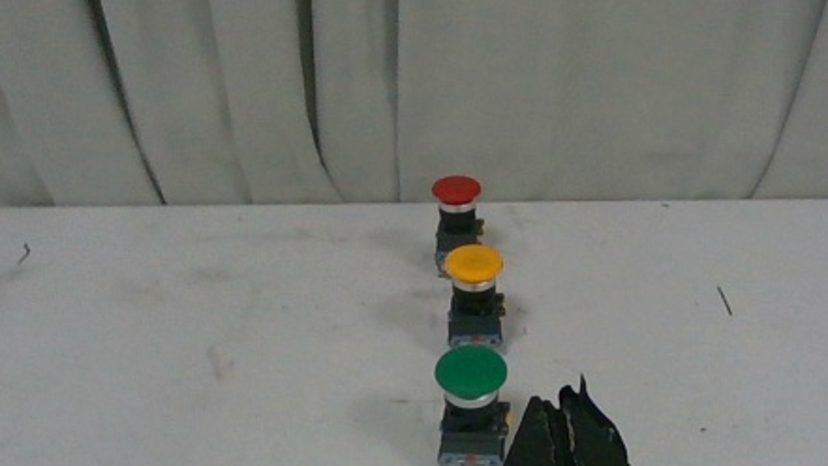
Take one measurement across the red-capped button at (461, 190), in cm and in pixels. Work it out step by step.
Actual span: about 3.6 cm
Edges: (432, 190), (479, 190)
Apparent span = 479 - 432 = 47 px
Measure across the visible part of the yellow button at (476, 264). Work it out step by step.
Actual span: about 3.7 cm
Edges: (444, 264), (502, 264)
Apparent span = 502 - 444 = 58 px
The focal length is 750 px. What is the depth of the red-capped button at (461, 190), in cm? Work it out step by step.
Depth = focal length * actual span / apparent span = 750 * 3.6 / 47 = 57.4 cm
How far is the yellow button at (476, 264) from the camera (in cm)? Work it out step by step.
Depth = focal length * actual span / apparent span = 750 * 3.7 / 58 = 47.8 cm
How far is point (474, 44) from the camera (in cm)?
60.2
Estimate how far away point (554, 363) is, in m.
0.506
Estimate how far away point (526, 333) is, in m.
0.535
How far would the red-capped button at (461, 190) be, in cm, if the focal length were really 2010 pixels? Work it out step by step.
Depth = focal length * actual span / apparent span = 2010 * 3.6 / 47 = 154.0 cm
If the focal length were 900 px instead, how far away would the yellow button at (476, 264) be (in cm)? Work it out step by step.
Depth = focal length * actual span / apparent span = 900 * 3.7 / 58 = 57.4 cm
